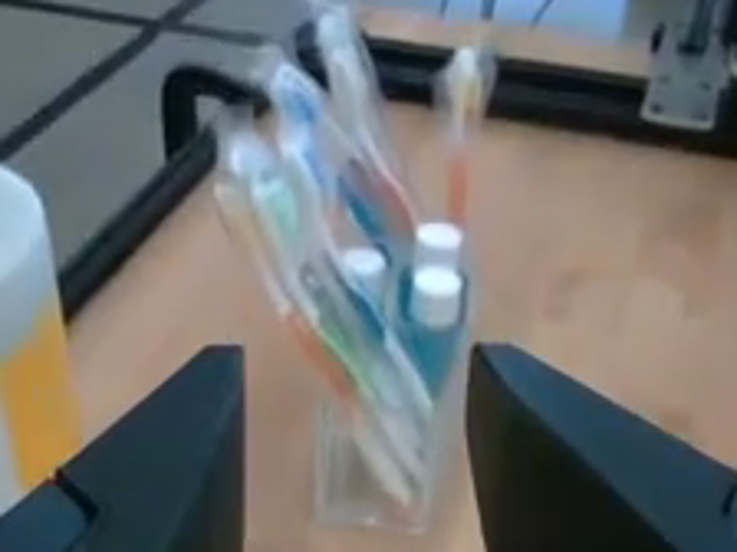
1. Order the point at <50, 372> and the point at <620, 205> by distance to the camera: which is closest? Reply in plain English.
Between the point at <50, 372> and the point at <620, 205>, the one more in the foreground is the point at <50, 372>.
2. Order the point at <577, 77> and the point at <666, 333> by distance to the camera: which is closest? Reply in plain English.
Between the point at <577, 77> and the point at <666, 333>, the one more in the foreground is the point at <666, 333>.
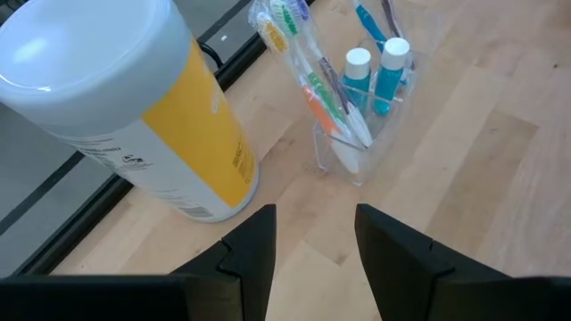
3. Order the point at <342, 22> and the point at <37, 116> by distance to the camera: which is closest? Reply in plain English.
Between the point at <342, 22> and the point at <37, 116>, the one more in the foreground is the point at <37, 116>.
4. Order the point at <455, 23> and the point at <535, 242> by distance to the camera: which is closest? Reply in plain English.
Between the point at <455, 23> and the point at <535, 242>, the one more in the foreground is the point at <535, 242>.
